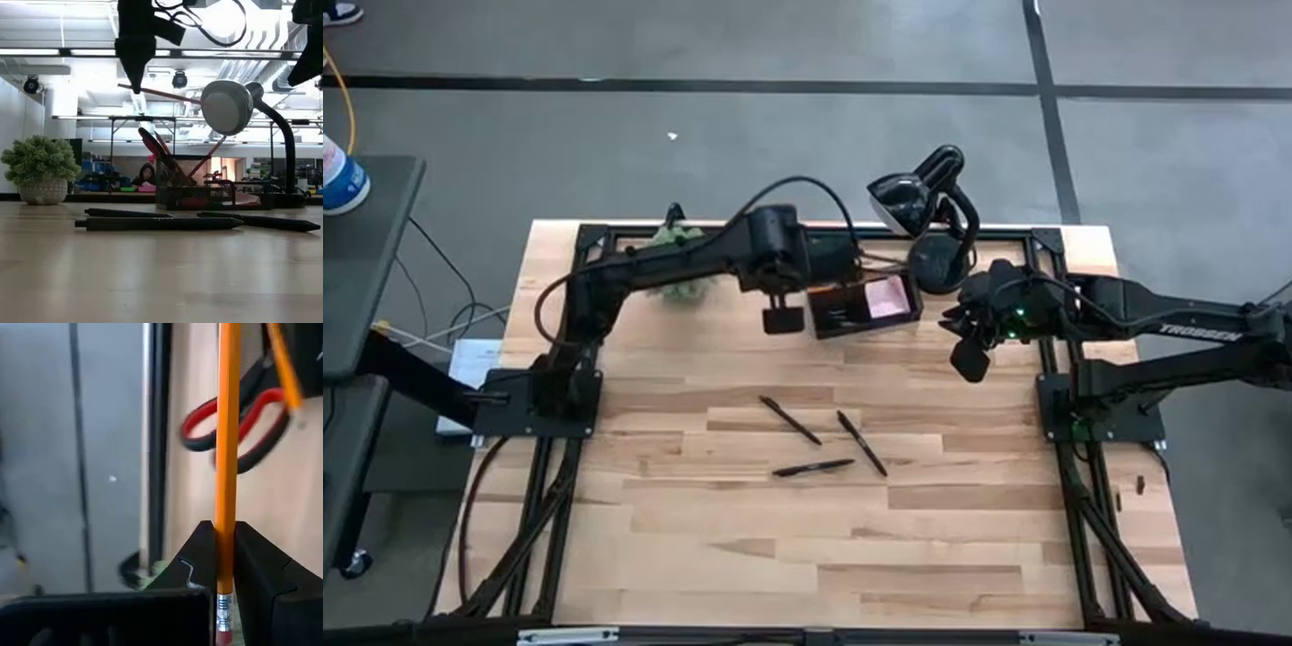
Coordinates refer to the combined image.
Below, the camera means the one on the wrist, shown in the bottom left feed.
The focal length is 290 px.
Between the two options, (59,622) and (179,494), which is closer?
(59,622)

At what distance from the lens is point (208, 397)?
13.02 inches

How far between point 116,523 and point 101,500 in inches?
6.83

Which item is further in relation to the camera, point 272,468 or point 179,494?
point 179,494

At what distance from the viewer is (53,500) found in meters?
2.312

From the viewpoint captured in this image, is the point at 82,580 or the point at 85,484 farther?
the point at 82,580

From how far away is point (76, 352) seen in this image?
5.795 ft

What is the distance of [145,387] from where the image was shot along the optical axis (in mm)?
372

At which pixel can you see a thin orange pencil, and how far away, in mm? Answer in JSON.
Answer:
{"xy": [228, 441], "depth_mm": 87}

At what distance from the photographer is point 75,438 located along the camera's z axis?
1948 millimetres

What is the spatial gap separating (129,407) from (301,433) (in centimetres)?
140.6

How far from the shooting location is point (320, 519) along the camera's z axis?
0.282 meters

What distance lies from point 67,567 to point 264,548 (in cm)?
257.6

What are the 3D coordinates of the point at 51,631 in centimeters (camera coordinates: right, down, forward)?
(-1.3, 1.8, 3.7)

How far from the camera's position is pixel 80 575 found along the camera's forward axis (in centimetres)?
236.0

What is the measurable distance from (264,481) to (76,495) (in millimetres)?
1914

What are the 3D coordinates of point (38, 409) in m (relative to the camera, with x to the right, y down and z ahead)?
(-0.831, -0.513, 2.133)

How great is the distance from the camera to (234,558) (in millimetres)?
88
